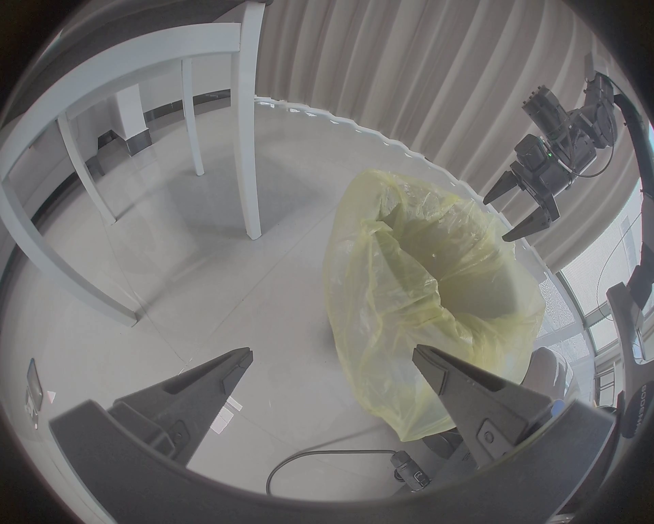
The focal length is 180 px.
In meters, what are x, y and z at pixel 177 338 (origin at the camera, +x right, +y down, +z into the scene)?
(-0.270, 0.140, 0.245)

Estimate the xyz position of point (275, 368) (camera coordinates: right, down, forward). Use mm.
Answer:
(-88, 184, 268)

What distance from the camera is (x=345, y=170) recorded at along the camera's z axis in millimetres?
670

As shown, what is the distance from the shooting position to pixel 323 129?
0.92m

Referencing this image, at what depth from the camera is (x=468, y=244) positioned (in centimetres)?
21.4

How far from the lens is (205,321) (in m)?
0.28

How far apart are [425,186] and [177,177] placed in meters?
0.71

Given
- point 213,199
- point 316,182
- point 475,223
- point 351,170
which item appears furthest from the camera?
point 351,170

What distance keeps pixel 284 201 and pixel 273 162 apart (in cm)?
24.1

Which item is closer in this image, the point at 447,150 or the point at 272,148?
the point at 272,148

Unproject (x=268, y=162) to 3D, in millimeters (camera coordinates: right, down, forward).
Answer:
(-213, -370, 588)

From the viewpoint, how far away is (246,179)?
271 millimetres

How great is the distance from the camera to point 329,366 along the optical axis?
0.952 feet

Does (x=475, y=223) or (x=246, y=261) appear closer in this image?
(x=475, y=223)

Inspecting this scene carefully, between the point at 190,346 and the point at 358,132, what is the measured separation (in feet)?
4.57

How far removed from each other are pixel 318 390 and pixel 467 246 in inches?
13.11

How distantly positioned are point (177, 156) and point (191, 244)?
0.53 m

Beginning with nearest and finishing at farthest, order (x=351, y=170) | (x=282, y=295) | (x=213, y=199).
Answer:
(x=282, y=295) < (x=213, y=199) < (x=351, y=170)

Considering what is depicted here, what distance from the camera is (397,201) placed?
7.26 inches

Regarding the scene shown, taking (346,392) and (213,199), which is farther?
(213,199)

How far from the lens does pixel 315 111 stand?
3.733ft

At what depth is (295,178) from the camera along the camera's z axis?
0.56m

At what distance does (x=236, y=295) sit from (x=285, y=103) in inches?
65.89
